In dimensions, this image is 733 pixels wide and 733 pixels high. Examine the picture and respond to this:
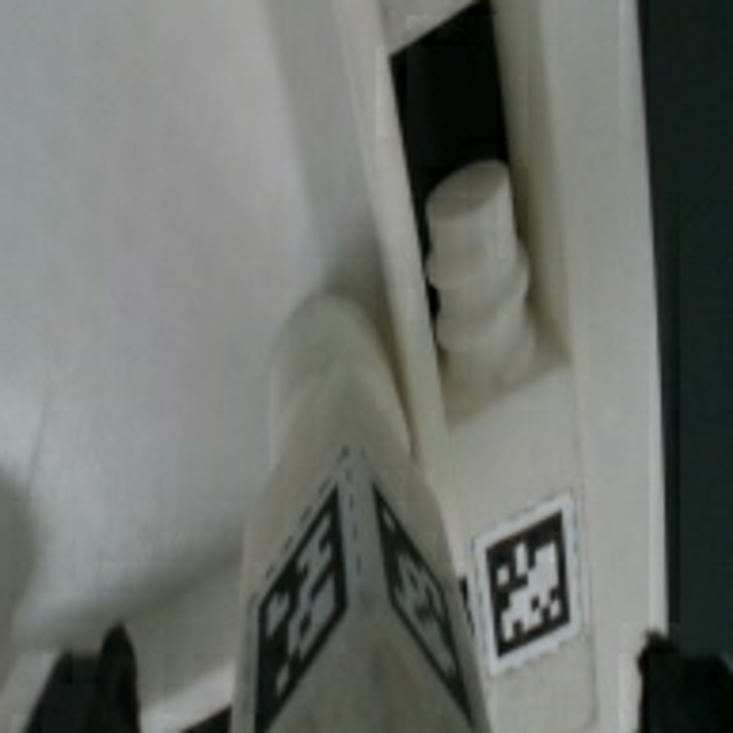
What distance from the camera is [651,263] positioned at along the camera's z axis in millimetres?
136

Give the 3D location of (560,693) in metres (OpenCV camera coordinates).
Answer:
(0.052, 0.049, 0.162)

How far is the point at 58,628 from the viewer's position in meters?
0.163

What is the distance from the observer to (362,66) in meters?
0.117

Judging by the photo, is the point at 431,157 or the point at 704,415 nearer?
the point at 431,157

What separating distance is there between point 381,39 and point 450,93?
3.9 centimetres

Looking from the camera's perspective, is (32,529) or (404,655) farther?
(32,529)

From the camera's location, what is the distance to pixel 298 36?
0.140 meters

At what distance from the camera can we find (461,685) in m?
0.093

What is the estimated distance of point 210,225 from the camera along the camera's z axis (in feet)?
0.480

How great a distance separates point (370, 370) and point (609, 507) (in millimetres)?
63

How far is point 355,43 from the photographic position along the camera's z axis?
11.7 cm

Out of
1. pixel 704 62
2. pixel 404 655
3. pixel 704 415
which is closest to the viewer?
pixel 404 655

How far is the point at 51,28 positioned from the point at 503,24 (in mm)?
103

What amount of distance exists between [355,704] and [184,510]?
0.318ft

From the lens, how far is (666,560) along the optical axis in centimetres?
19.7

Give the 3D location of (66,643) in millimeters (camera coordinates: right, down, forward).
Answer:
(-83, 43, 164)

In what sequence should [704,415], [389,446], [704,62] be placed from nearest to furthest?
[389,446]
[704,62]
[704,415]

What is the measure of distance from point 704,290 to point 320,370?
117 millimetres

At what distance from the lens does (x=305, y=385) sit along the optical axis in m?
0.134

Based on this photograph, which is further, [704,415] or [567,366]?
[704,415]

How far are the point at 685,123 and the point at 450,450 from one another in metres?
0.085

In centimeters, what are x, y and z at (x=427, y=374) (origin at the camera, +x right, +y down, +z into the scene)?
(1.4, 0.1, 13.5)
